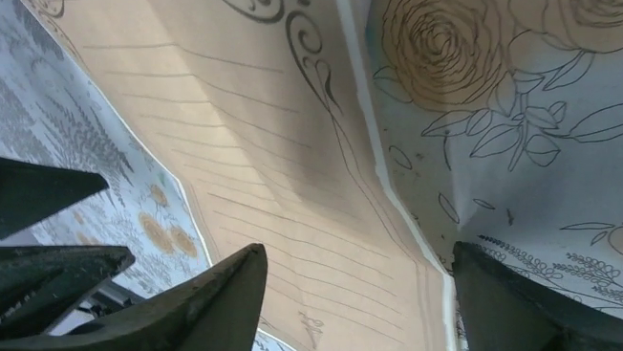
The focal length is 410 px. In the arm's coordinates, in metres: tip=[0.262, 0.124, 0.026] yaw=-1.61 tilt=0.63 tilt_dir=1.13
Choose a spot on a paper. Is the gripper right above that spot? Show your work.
Paper: pixel (567, 74)
Going straight down, the gripper lands at: (390, 216)
Offset right in the image ~ 0.048 m
Offset up in the image ~ 0.067 m
Image right, in the arm's axes = (cos(yaw), sin(yaw)) = (cos(-1.61), sin(-1.61)) = (-0.039, -0.999)
Image up, in the arm's axes = (-sin(yaw), cos(yaw)) = (0.999, -0.039)
Move = offset right * image right + offset up * image up = 0.048 * (-0.039, -0.999) + 0.067 * (0.999, -0.039) = (0.065, -0.051) m
Target = tip + move = (0.262, 0.124) + (0.065, -0.051) = (0.327, 0.073) m
Length of the move = sqrt(0.065**2 + (-0.051)**2) = 0.083 m
Lined up (within 0.02 m)? 0.083 >= 0.02, so no
